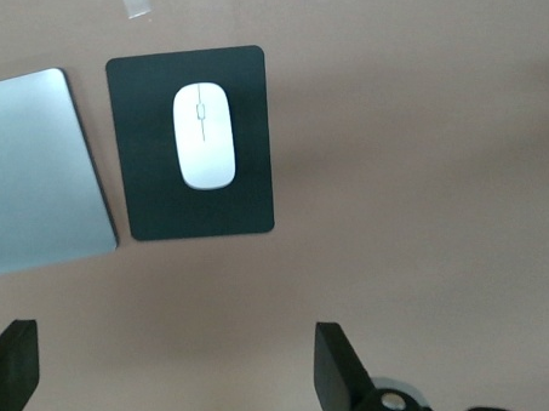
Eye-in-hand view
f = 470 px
the mouse breadth - 5.8 cm
physical length of the mouse - 11.7 cm
